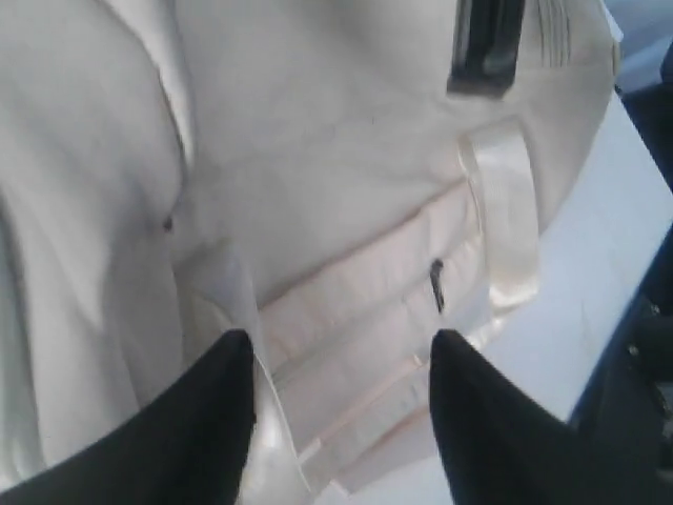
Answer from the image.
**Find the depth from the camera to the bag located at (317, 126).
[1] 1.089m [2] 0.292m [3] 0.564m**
[2] 0.292m

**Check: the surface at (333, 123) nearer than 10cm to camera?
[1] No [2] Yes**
[1] No

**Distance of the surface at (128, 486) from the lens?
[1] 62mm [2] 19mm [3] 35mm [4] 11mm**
[1] 62mm

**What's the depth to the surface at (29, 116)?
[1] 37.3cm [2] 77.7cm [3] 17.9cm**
[3] 17.9cm

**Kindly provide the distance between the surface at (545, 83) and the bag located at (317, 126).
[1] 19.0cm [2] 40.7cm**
[1] 19.0cm

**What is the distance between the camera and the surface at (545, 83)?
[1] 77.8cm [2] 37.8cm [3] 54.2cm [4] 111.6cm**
[2] 37.8cm

